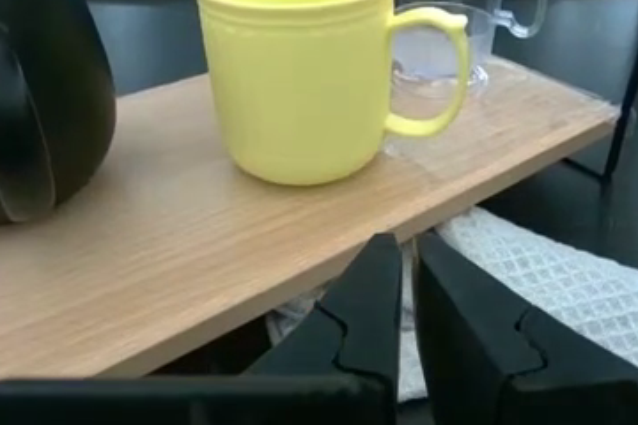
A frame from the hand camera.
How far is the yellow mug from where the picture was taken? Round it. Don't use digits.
twenty-four centimetres
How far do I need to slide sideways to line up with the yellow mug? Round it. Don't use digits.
left three centimetres
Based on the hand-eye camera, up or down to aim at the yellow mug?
up
